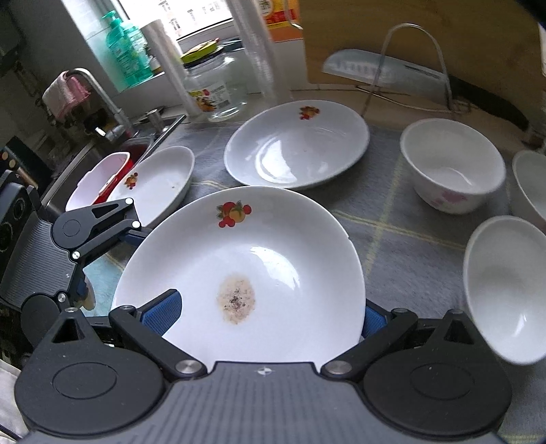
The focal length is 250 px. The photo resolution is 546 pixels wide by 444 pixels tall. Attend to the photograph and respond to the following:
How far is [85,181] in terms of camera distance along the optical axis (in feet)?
1.802

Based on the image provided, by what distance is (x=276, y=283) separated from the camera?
0.159 m

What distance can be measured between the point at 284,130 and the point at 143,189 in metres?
0.249

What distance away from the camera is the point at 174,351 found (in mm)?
63

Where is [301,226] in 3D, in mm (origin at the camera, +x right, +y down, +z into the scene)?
(23, -5, 160)

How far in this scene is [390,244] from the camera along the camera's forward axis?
211mm

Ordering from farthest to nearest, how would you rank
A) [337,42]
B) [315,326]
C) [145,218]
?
1. [145,218]
2. [337,42]
3. [315,326]

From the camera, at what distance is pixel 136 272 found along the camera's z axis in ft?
0.559

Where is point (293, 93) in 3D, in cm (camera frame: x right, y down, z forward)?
(5.5, -27.0, 43.5)

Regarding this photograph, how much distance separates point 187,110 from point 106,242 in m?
0.434

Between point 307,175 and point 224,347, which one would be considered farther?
point 307,175

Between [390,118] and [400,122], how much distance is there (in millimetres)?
17

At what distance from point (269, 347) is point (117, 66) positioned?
895mm

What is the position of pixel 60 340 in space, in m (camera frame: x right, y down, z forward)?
(-0.071, 0.037, 0.060)

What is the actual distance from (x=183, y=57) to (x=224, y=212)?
370mm

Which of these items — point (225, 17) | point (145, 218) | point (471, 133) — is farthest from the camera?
point (225, 17)

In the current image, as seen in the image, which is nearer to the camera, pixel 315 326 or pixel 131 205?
pixel 315 326

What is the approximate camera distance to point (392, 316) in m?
0.088

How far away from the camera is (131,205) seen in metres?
0.216

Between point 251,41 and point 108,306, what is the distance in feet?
1.424

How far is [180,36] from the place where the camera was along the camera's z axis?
55.5cm

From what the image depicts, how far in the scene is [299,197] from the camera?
161mm

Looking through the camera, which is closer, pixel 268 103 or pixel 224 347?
pixel 224 347
